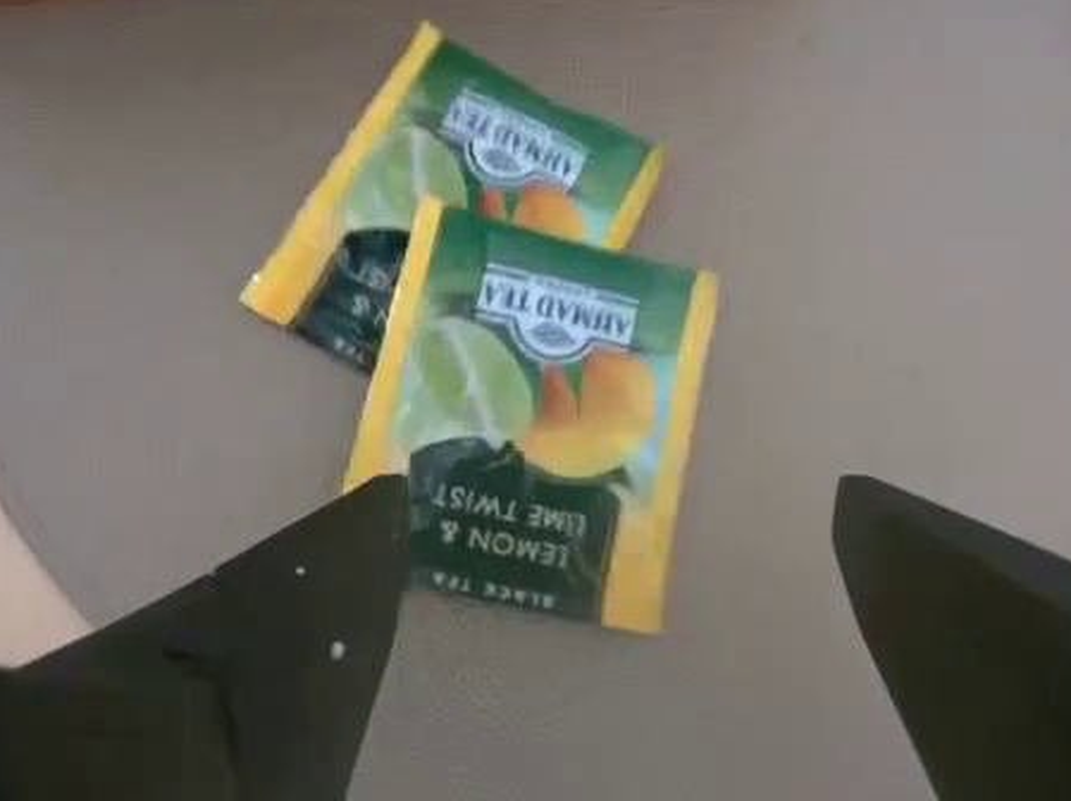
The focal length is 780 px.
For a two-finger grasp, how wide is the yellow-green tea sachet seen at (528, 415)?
Roughly 6.7cm.

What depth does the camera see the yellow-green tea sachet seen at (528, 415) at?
I'd say 15.7cm.

